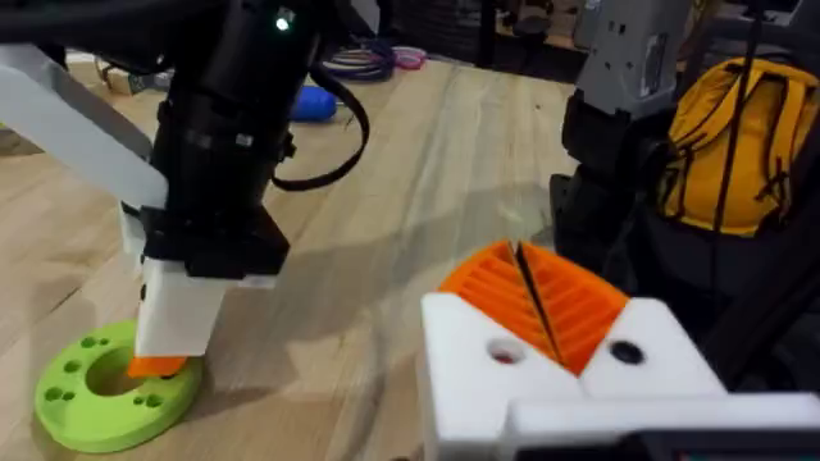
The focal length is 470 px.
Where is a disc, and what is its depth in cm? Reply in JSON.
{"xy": [77, 397], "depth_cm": 27.1}
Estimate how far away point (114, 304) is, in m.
0.353
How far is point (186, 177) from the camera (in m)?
0.208
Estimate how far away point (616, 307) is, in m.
0.162
